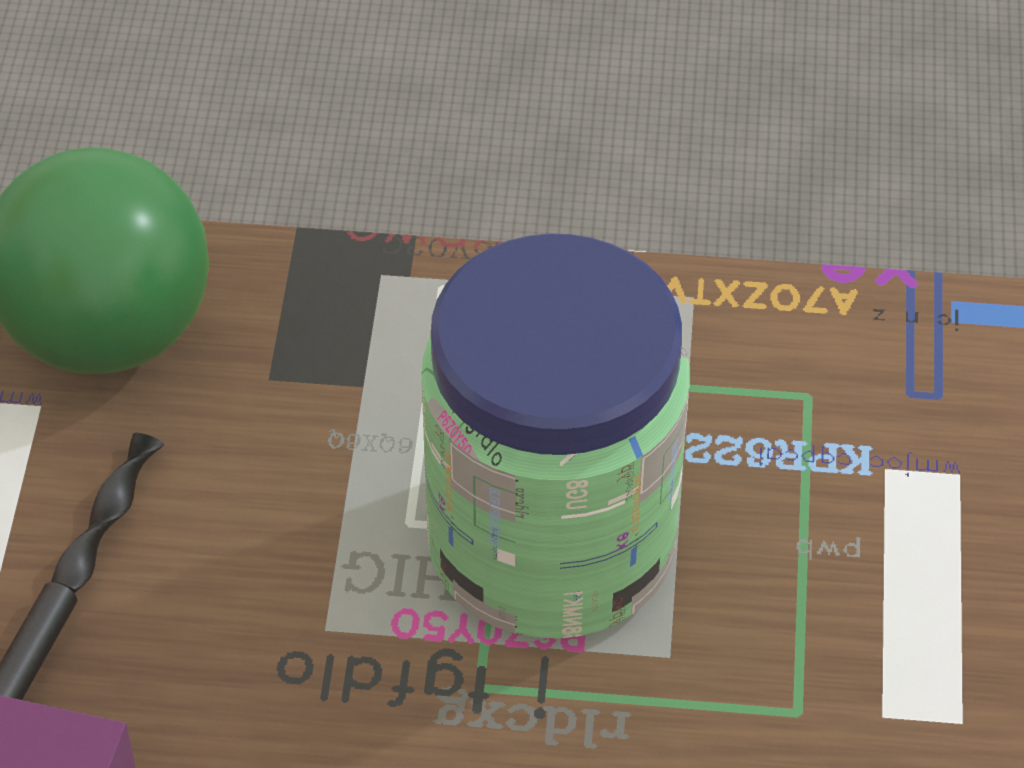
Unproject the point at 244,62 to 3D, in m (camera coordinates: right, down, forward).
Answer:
(-0.215, -0.259, 2.222)

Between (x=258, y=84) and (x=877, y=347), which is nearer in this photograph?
(x=877, y=347)

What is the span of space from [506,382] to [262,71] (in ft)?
5.082

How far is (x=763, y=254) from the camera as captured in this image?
6.884 feet

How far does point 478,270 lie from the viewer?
2.373ft

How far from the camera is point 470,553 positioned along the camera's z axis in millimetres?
747

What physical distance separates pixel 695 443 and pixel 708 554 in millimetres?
40

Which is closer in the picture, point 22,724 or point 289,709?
point 22,724

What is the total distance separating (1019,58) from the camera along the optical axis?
222.7 cm

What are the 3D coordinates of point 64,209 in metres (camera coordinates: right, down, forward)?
(-0.127, -0.049, 0.783)

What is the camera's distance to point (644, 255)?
2.819 feet

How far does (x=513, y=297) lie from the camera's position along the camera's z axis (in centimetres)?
71.8

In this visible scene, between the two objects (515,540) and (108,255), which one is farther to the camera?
(108,255)

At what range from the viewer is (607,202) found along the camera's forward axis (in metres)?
2.130

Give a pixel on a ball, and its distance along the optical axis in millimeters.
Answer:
[98,260], 781 millimeters

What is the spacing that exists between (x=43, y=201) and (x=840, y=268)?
0.246 metres

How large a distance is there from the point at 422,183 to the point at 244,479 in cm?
134.9

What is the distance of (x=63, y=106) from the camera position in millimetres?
2192
